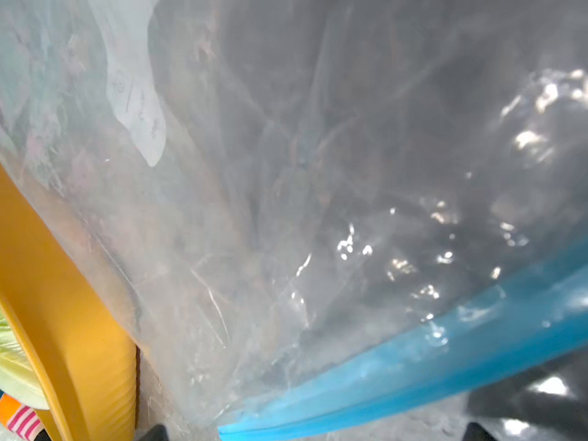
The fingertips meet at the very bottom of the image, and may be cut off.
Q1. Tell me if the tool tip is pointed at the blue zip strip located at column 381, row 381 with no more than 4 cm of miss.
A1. yes

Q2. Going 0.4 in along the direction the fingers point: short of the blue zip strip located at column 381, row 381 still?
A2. yes

